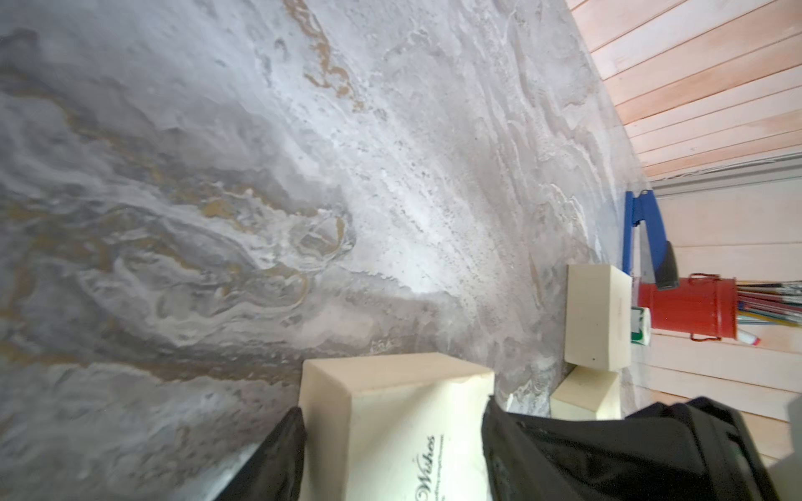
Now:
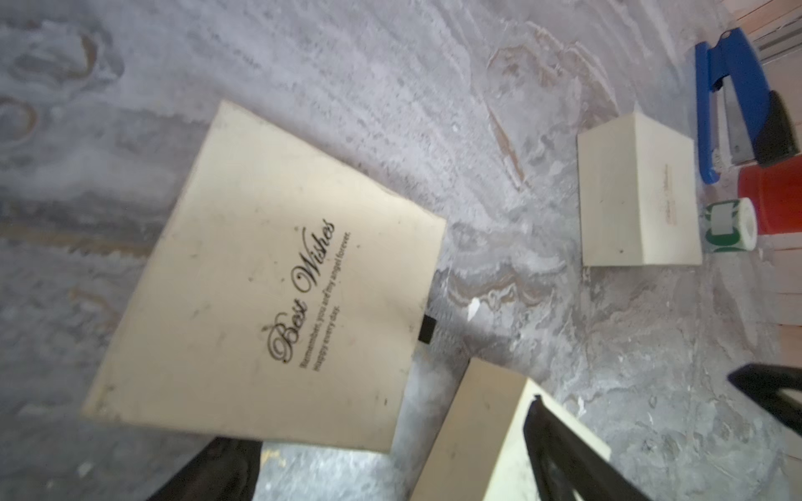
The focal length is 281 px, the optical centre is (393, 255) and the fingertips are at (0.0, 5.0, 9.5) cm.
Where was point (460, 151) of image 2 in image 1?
[513, 283]
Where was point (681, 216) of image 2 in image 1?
[624, 333]
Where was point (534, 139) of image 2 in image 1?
[548, 269]
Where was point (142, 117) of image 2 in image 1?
[361, 276]
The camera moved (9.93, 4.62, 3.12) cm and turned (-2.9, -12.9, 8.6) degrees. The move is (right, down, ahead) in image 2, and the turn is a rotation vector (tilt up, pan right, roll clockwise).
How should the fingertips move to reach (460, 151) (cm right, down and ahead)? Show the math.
In image 1: (513, 283)
Lens distortion: small
Without the rotation = (513, 283) rotated by (2.9, 12.9, -8.6) degrees = (599, 246)
Shift in x = 599 − 460 = 139 px
Pixels from centre = 599 − 393 = 206 px
Depth = (focal length × move right − pixels from centre × move ahead) / shift = (281 × 9.93 − 206 × 3.12) / 139 = (2790.33 − 642.72) / 139 = 2147.61 / 139 = 15.5 cm
Right of the camera ≈ 3.7 cm
Down from the camera ≈ -5.4 cm
From the fingertips = (right, down, depth) − fingertips = (3.7, -5.4, 15.5) − (0.0, 5.0, 9.5) = (3.7, -10.4, 6.0) cm
Between the fingers? no
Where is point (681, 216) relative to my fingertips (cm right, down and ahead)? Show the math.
In image 1: (624, 333)
Lens distortion: small
Without the rotation = (624, 333) rotated by (2.9, 12.9, -8.6) degrees = (764, 287)
Shift in x = 764 − 681 = 83 px
Pixels from centre = 764 − 393 = 371 px
Depth = (focal length × move right − pixels from centre × move ahead) / shift = (281 × 9.93 − 371 × 3.12) / 83 = (2790.33 − 1157.52) / 83 = 1632.81 / 83 = 19.7 cm
Right of the camera = (x − centre x) × depth / focal length = (681 − 393) × 19.7 / 281 = 20.2 cm
Down from the camera = (y − centre y) × depth / focal length = (216 − 255) × 19.7 / 281 = -2.7 cm
From the fingertips = (right, down, depth) − fingertips = (20.2, -2.7, 19.7) − (0.0, 5.0, 9.5) = (20.2, -7.7, 10.2) cm
Between the fingers? no
